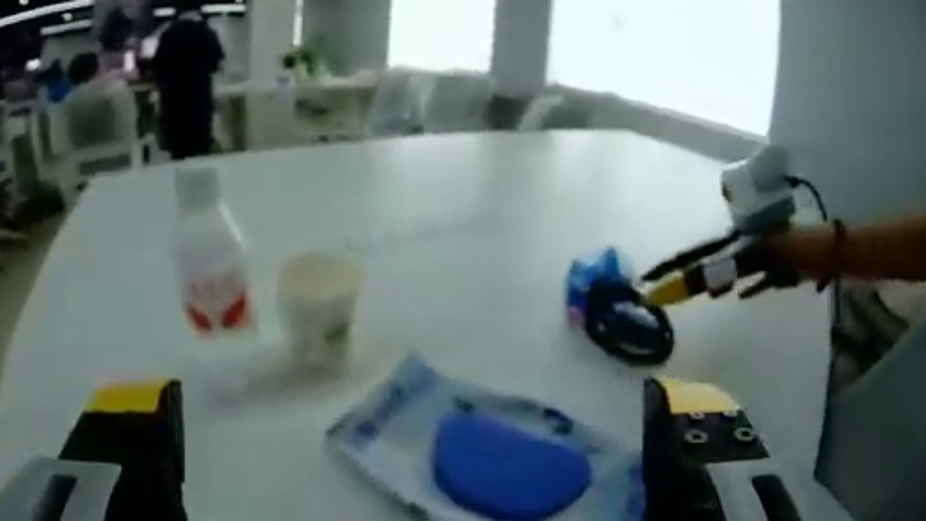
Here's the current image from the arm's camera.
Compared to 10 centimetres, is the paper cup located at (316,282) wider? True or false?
False.
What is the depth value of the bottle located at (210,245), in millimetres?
About 227 millimetres.
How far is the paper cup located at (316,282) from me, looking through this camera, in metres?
0.297 metres, roughly.
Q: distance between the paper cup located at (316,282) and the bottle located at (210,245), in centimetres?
approx 9.4 centimetres
